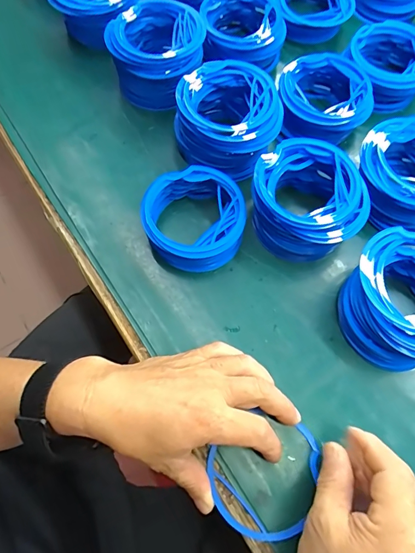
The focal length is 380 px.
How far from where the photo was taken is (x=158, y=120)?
0.450 meters

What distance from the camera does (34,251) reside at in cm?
119.9

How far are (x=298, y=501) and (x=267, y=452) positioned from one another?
5.5cm

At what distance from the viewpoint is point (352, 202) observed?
1.131 feet

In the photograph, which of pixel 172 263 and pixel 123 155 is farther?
pixel 123 155

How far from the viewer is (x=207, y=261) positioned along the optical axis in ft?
1.178

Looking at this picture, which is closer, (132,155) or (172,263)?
(172,263)

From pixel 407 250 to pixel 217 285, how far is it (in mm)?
175

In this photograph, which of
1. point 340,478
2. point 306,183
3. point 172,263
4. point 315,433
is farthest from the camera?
point 306,183

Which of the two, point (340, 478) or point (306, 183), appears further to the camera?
point (306, 183)

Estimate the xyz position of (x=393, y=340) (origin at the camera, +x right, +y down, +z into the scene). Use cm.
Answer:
(15.7, 5.4, 31.7)

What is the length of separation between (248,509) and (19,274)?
1116mm

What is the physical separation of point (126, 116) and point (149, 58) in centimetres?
7.1

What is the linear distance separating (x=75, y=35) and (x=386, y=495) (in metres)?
0.578

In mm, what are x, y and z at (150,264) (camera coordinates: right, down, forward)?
(-57, -12, 371)

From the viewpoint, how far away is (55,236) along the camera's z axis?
3.930ft

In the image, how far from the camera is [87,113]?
1.458 ft

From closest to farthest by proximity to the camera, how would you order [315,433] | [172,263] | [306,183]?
[315,433]
[172,263]
[306,183]

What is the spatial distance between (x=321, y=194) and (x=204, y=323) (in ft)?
0.623

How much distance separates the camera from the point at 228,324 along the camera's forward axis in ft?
1.155

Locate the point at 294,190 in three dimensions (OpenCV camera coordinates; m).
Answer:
(0.095, -0.094, 0.411)

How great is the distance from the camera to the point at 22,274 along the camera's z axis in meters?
1.197

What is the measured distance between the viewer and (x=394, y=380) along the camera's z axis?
33.5 centimetres
